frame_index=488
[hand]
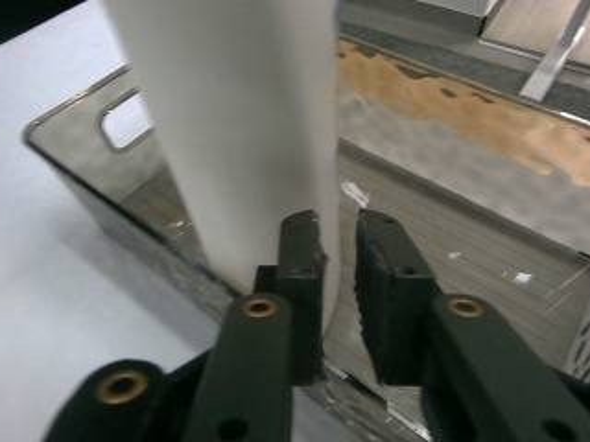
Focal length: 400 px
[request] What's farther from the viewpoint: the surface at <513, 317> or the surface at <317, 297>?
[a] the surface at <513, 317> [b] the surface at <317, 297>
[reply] a
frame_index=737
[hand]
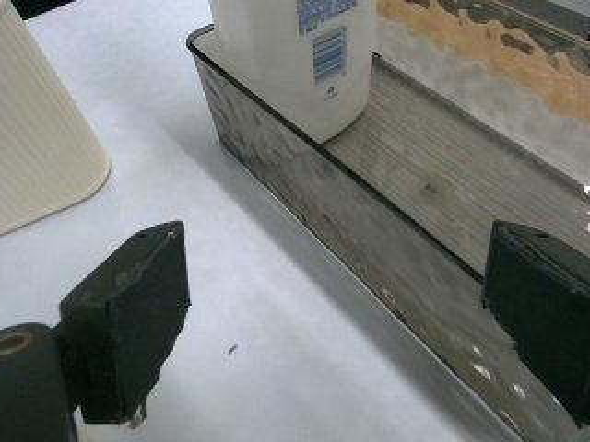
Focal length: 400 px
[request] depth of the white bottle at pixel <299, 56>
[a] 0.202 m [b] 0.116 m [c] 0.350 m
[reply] a
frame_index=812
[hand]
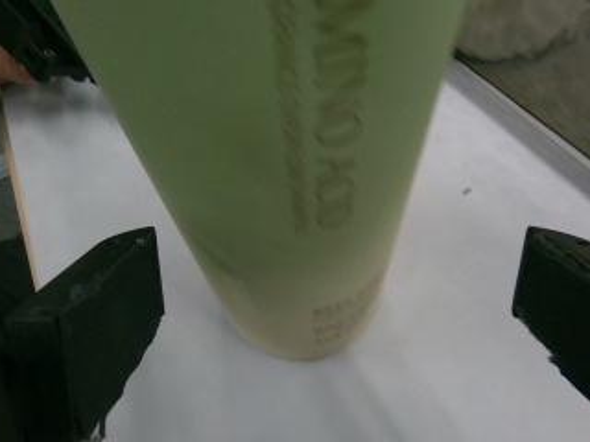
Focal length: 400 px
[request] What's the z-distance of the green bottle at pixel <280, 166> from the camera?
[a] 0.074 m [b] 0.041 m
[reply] a
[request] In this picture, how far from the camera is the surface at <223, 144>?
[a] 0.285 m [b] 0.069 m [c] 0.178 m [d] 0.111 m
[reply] b
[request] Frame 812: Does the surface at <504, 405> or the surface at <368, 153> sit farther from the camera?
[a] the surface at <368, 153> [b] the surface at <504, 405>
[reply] b
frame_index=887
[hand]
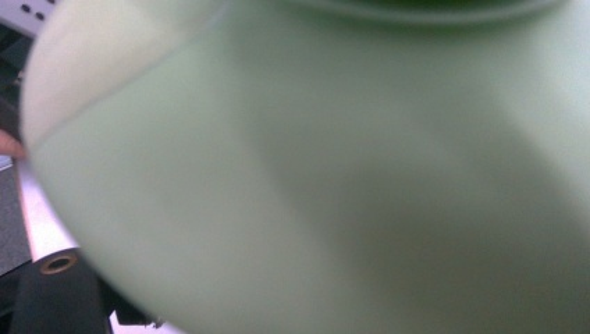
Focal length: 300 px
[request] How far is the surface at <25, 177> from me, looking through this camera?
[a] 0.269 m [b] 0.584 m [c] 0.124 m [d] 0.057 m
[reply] a
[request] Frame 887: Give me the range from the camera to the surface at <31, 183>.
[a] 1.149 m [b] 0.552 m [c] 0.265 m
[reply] c
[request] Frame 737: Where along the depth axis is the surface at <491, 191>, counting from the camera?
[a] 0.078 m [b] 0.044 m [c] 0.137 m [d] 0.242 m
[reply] d
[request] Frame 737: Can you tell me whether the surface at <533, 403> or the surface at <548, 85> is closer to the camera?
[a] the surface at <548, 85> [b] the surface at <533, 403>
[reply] b
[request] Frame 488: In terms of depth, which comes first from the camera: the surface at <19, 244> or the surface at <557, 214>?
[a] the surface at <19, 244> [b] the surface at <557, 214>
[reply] b
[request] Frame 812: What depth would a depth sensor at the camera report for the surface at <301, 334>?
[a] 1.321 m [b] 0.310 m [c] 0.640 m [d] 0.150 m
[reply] d
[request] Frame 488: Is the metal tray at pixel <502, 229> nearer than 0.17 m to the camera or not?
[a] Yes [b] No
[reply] b
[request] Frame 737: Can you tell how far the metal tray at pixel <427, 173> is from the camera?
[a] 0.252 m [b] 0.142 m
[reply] a
